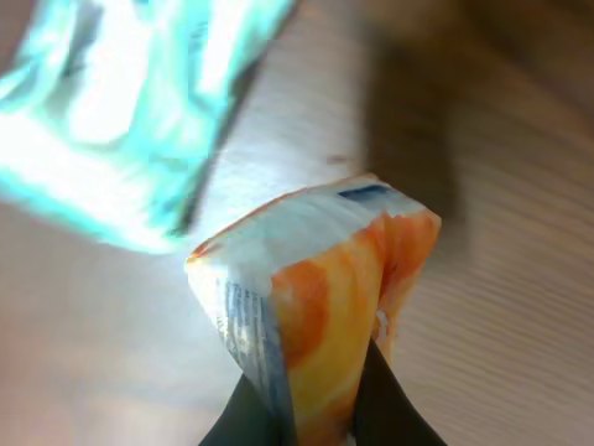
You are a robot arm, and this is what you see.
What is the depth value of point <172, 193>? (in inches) 5.1
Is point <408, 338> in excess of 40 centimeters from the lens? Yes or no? No
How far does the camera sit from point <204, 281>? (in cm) 7.1
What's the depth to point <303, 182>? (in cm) 14.1
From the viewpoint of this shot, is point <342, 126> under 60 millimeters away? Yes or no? No
